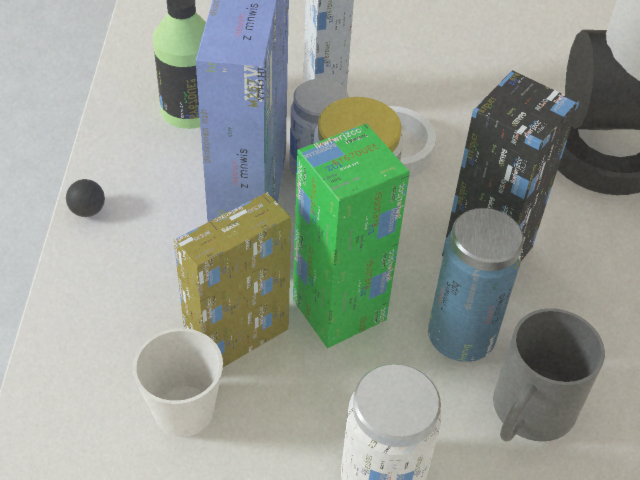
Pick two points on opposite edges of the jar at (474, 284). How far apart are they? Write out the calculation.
Physical span ≈ 6.4 cm
Edge pixels: (439, 273), (509, 295)
Span in the image = √((509 − 439)² + (295 − 273)²) = 73 px
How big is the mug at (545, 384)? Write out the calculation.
Physical span ≈ 12.0 cm
Edge pixels: (528, 438), (570, 312)
Span in the image = √((570 − 528)² + (438 − 312)²) = 133 px
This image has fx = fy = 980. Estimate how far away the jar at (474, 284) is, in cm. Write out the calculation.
Distance = focal length × physical span / span in the image = 980 × 6.4 / 73 = 85.9 cm
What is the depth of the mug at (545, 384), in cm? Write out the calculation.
Distance = focal length × physical span / span in the image = 980 × 12.0 / 133 = 88.4 cm
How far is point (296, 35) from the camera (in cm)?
123.9
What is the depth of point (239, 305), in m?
0.861
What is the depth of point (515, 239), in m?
0.829
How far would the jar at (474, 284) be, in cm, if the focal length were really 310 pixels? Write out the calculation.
Distance = focal length × physical span / span in the image = 310 × 6.4 / 73 = 27.2 cm
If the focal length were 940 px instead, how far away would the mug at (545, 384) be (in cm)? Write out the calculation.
Distance = focal length × physical span / span in the image = 940 × 12.0 / 133 = 84.8 cm
